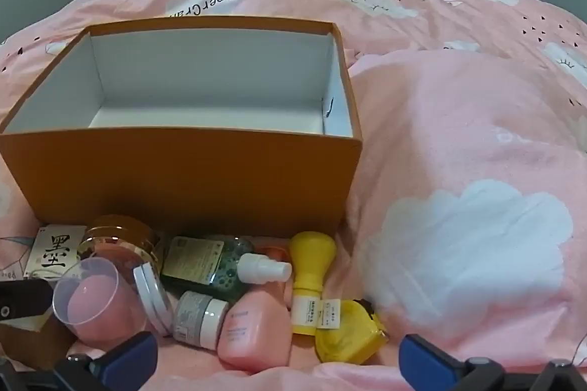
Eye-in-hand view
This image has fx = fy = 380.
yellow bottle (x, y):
310,270
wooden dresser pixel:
Not in frame.
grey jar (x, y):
200,319
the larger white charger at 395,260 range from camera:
No larger white charger in view.
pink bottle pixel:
255,336
